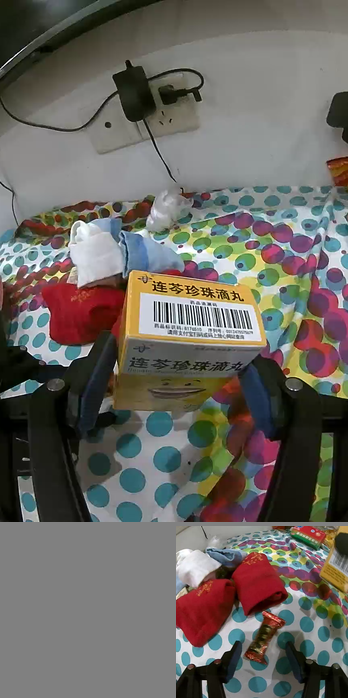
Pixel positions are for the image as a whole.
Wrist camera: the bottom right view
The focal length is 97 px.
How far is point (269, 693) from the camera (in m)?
0.096
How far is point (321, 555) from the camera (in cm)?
21.2
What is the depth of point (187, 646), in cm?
11.5
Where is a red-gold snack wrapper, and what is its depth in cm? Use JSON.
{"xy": [265, 637], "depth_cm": 11.5}
